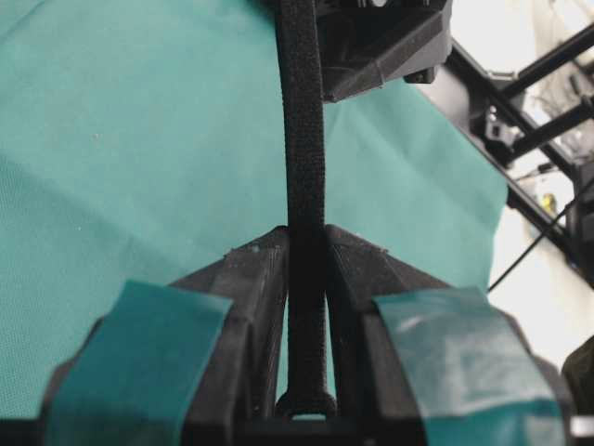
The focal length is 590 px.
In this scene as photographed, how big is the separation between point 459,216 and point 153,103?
0.354 m

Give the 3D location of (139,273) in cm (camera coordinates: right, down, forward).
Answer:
(-8.7, 3.2, 35.1)

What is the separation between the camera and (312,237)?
0.147m

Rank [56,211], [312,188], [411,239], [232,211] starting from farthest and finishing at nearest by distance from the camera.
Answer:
[411,239]
[232,211]
[56,211]
[312,188]

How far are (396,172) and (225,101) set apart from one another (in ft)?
0.654

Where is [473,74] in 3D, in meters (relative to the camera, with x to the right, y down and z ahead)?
(0.275, -0.213, 0.867)

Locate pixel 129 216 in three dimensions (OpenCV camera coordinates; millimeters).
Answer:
(-97, -2, 365)

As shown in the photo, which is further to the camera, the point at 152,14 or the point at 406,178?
the point at 406,178

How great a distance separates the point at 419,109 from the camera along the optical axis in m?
0.681

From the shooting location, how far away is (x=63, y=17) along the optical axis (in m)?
0.406

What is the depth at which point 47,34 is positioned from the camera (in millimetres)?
390

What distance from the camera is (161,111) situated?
1.385 ft

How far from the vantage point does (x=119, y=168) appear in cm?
37.6

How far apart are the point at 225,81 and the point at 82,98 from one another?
13.6 cm

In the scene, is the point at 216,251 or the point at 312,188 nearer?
the point at 312,188

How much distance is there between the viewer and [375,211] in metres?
0.530

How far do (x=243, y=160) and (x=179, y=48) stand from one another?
10.4 cm

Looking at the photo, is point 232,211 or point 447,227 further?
point 447,227

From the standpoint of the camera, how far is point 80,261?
1.085 feet

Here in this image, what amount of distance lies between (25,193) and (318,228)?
0.783ft

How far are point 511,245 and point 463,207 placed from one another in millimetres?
86

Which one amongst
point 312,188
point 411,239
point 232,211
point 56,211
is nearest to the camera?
point 312,188

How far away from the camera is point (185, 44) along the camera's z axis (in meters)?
0.474
